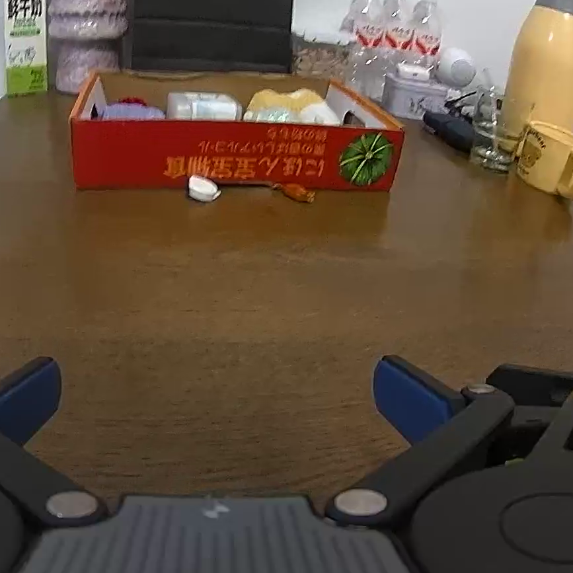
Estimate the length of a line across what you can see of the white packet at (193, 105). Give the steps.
Physical size ≈ 9.3 cm
Endpoints: (166, 105), (241, 107)
Size in the image = sqrt((241 - 166)^2 + (107 - 105)^2) = 75 px
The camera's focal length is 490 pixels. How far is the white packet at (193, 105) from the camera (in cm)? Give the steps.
Depth = focal length * physical size / size in the image = 490 * 9.3 / 75 = 60.8 cm
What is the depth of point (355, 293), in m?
0.35
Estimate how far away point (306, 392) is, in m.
0.26
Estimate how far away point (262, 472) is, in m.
0.21
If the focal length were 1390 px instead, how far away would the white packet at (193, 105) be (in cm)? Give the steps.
Depth = focal length * physical size / size in the image = 1390 * 9.3 / 75 = 172.4 cm
